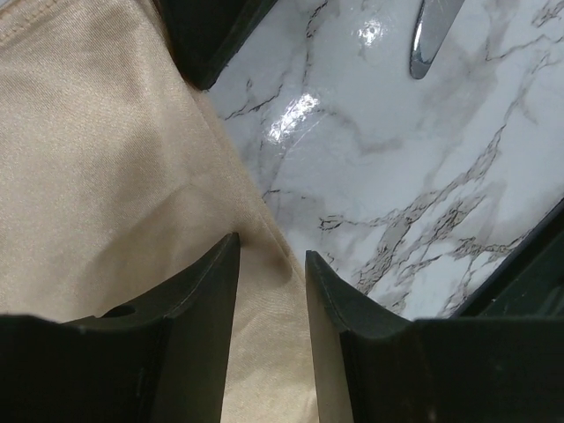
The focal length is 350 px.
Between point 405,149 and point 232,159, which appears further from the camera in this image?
point 405,149

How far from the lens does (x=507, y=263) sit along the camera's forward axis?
0.23 m

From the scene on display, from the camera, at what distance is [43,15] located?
0.374ft

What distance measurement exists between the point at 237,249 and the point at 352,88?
90 mm

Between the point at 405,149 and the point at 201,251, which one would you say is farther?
the point at 405,149

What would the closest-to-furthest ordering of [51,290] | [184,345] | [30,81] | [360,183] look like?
1. [184,345]
2. [30,81]
3. [51,290]
4. [360,183]

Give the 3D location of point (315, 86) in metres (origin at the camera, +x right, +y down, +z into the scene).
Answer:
(0.014, -0.057, 0.152)

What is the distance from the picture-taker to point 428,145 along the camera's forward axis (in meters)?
0.18

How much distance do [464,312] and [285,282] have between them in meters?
0.14

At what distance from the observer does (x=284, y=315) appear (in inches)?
7.33

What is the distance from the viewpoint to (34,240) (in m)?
0.14

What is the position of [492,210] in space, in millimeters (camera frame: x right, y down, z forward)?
(129, -3, 213)

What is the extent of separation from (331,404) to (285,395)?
15.8cm

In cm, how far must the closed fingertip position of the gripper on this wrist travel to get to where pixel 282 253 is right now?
2.2

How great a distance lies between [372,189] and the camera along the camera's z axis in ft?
0.59

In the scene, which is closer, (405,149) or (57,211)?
(57,211)

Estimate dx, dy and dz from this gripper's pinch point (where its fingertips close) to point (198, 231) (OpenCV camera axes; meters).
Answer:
(-0.032, -0.012, 0.004)

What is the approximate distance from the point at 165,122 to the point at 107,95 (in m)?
0.02

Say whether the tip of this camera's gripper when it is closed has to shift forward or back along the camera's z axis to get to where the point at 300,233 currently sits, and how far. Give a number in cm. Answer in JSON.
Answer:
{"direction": "forward", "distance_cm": 2.6}

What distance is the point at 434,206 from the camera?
0.20 meters

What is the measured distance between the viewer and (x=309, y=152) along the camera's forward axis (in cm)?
16.2

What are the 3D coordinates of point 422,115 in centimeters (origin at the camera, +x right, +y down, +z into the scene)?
(7.0, -5.1, 17.4)

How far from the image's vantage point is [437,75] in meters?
0.17

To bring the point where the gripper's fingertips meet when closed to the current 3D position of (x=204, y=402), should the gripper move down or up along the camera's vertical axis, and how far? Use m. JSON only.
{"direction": "down", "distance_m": 0.030}

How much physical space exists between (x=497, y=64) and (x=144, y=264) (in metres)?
0.20

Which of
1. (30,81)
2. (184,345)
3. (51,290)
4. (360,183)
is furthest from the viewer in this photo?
(360,183)
